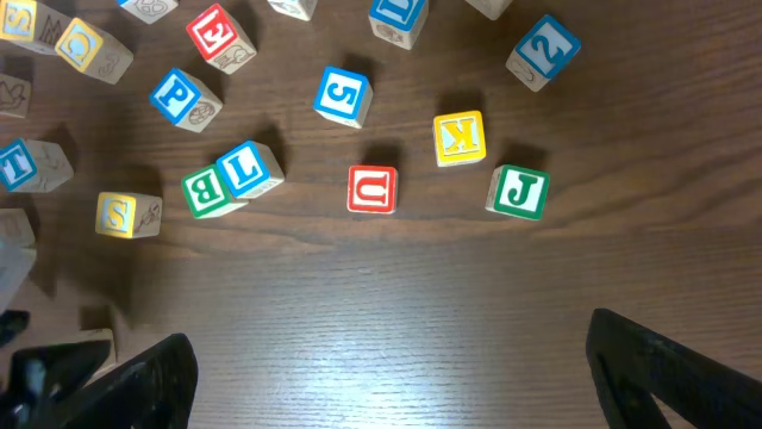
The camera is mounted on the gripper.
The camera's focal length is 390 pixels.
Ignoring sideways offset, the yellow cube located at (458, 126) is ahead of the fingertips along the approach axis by 17.3 centimetres.
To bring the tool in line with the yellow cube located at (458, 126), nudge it right.
